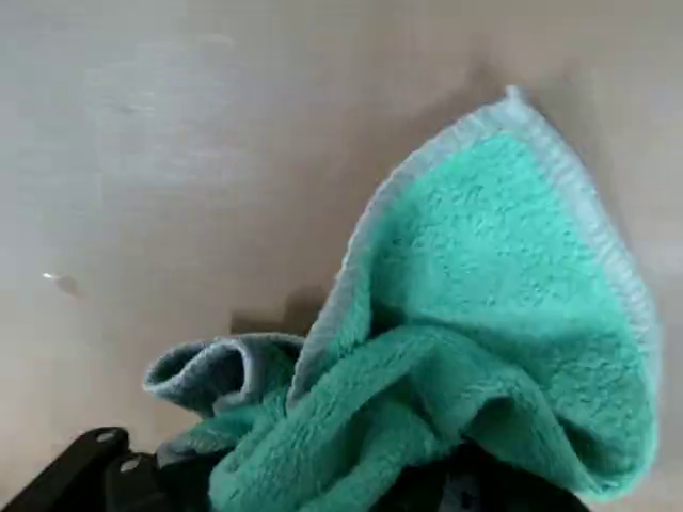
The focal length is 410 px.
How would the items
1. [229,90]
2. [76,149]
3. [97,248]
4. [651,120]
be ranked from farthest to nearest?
[97,248], [76,149], [229,90], [651,120]

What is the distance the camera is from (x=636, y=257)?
0.080m

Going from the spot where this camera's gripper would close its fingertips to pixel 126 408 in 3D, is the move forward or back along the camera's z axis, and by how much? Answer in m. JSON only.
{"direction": "forward", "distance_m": 0.042}

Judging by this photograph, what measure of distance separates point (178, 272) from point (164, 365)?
0.030 metres

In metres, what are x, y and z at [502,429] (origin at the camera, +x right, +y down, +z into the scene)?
(0.035, 0.038, 0.090)

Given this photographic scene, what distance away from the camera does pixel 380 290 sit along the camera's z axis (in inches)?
3.69

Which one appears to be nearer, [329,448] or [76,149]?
[329,448]

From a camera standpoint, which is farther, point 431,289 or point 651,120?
point 431,289

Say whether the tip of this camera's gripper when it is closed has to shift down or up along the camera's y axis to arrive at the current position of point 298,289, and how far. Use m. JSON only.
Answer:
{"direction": "up", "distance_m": 0.046}

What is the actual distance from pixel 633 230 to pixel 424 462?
0.210 feet

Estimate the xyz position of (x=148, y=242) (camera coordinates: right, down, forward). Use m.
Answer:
(-0.059, -0.005, 0.125)

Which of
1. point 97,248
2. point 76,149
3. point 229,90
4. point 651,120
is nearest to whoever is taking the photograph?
point 651,120

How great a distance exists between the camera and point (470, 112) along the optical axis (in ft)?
0.250

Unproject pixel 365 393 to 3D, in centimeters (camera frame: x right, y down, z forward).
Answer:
(0.5, 2.9, 8.7)

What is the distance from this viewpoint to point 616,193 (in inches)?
3.00

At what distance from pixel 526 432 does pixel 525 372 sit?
13 mm

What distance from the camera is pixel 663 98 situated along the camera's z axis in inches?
2.60

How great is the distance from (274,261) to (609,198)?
0.258ft

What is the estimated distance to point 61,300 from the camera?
0.524 ft

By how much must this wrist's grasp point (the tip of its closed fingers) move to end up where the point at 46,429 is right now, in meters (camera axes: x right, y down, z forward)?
(-0.173, 0.051, 0.095)

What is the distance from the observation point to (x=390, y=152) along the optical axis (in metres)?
0.085

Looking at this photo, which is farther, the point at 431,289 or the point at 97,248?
the point at 97,248

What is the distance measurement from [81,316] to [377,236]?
0.136 m

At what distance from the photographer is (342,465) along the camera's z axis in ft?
0.286

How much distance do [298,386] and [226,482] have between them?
24 mm

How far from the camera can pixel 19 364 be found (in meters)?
0.208

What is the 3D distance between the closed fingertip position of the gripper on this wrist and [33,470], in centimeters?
29.2
